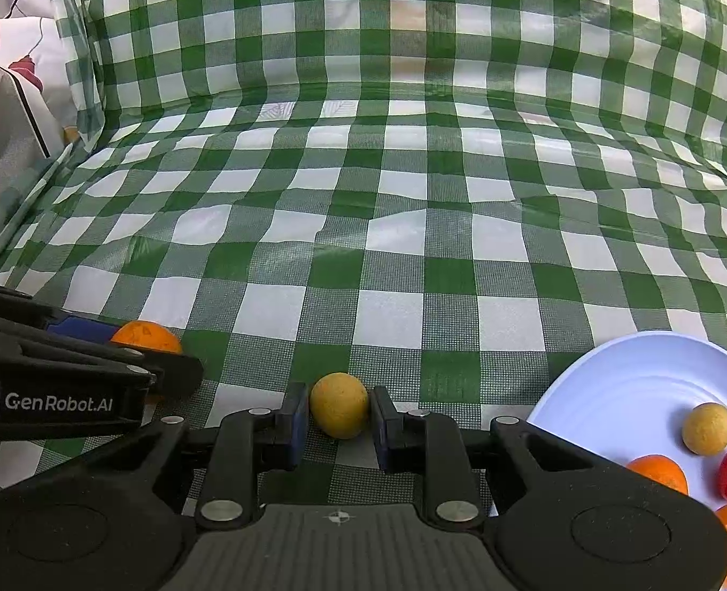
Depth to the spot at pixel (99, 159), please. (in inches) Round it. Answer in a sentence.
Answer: The distance between the lens and the spot at pixel (99, 159) is 13 in.
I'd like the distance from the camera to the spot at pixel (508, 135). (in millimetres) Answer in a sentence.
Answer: The camera is separated from the spot at pixel (508, 135) by 291 mm.
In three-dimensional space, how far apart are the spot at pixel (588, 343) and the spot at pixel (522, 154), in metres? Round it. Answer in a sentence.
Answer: The segment joining the spot at pixel (588, 343) and the spot at pixel (522, 154) has a length of 0.17 m.
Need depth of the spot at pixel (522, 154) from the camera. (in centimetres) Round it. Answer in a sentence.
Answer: The estimated depth of the spot at pixel (522, 154) from the camera is 28 cm.
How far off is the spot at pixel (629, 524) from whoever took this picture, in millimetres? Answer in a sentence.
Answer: The camera sees the spot at pixel (629, 524) at a depth of 46 mm.
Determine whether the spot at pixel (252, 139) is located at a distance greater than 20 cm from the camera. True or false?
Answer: true
